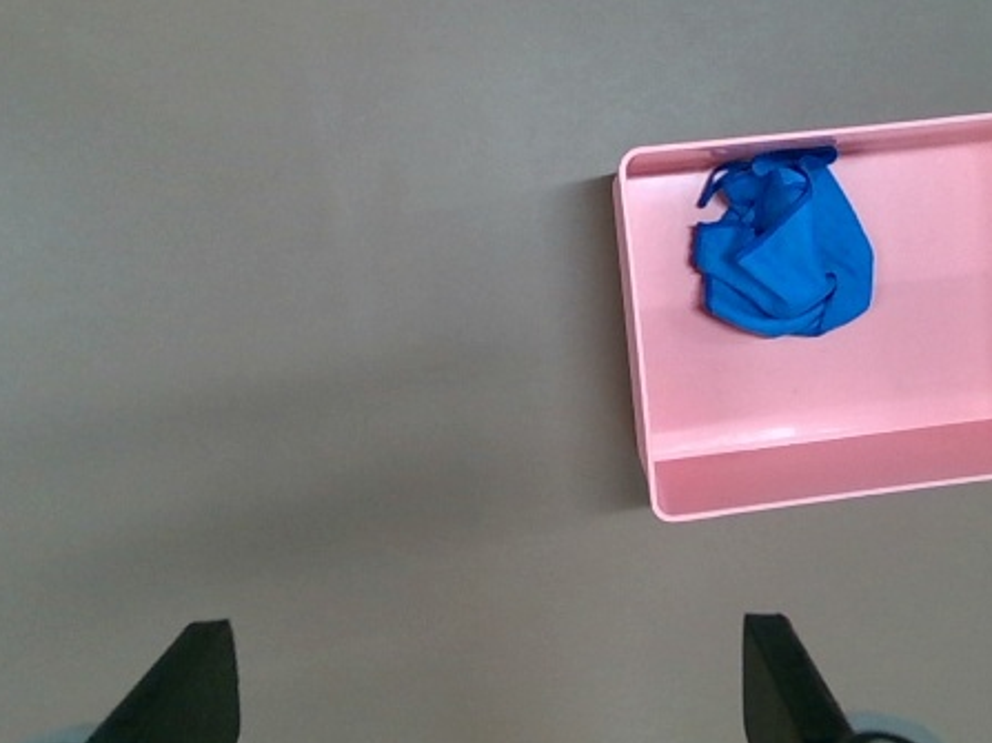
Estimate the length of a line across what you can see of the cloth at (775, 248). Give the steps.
Physical size ~ 12.1 cm
Endpoints: (697, 268), (860, 227)
Apparent size = sqrt((860 - 697)**2 + (268 - 227)**2) = 168 px
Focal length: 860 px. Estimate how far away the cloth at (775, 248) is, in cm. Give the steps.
Depth = focal length * physical size / apparent size = 860 * 12.1 / 168 = 61.9 cm
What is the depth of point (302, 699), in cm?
66.8
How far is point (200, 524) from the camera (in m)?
0.646
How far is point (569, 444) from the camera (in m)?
0.656
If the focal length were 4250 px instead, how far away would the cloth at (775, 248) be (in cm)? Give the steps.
Depth = focal length * physical size / apparent size = 4250 * 12.1 / 168 = 306.1 cm
